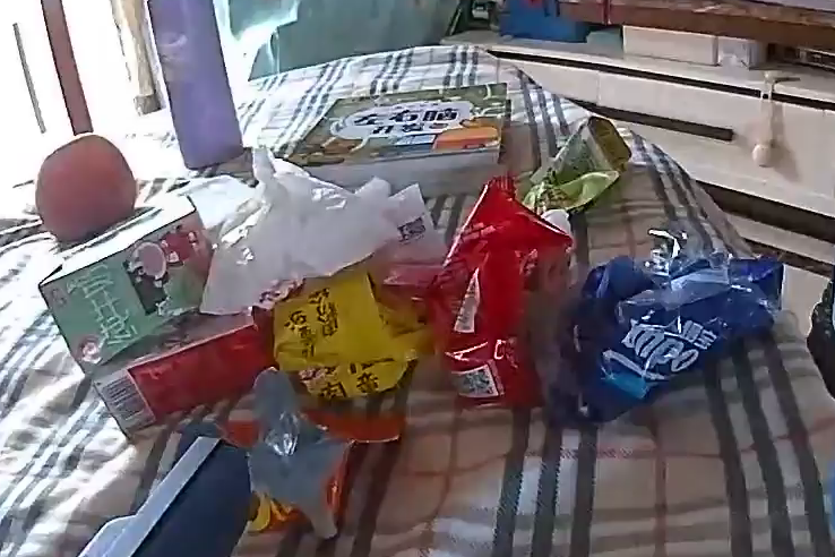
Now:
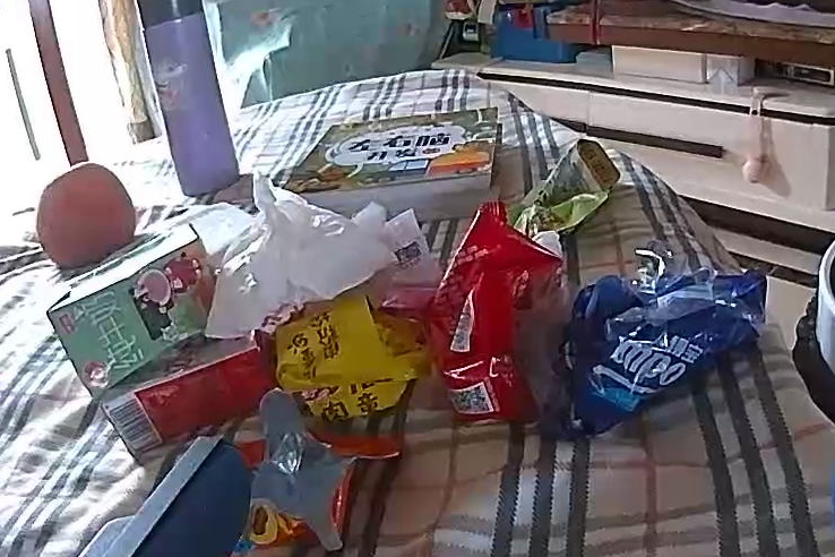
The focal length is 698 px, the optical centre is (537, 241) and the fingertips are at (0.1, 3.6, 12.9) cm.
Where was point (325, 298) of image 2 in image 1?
[324, 274]
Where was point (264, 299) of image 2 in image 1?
[261, 274]
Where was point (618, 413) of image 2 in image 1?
[627, 400]
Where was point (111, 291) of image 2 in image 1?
[105, 264]
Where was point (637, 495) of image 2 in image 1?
[646, 486]
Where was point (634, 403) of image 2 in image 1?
[644, 390]
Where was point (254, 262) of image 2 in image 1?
[251, 236]
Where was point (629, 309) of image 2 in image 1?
[642, 292]
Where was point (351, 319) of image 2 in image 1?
[351, 297]
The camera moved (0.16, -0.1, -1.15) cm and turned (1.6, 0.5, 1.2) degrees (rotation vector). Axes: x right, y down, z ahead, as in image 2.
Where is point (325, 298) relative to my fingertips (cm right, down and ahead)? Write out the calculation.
Same point in image 1: (324, 274)
Lens distortion: small
With the camera's turn undone = (324, 274) rotated by (-1.6, -0.5, -1.2) degrees = (318, 298)
Shift in x = 318 - 325 = -7 px, too small to triangulate
Depth: about 29.0 cm
Right of the camera: about -9.1 cm
Down from the camera: about 2.5 cm
Offset = (right, down, depth) - fingertips = (-9.1, 2.5, 29.0) - (0.1, 3.6, 12.9) = (-9.2, -1.1, 16.1) cm
If I closed now, would that point be between the fingertips? no
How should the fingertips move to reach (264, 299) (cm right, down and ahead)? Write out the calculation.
Same point in image 1: (261, 274)
Lens distortion: too large to triangulate
Depth: about 27.7 cm
Right of the camera: about -11.5 cm
Down from the camera: about 2.4 cm
Offset = (right, down, depth) - fingertips = (-11.5, 2.4, 27.7) - (0.1, 3.6, 12.9) = (-11.6, -1.2, 14.8) cm
If I closed now, would that point be between the fingertips? no
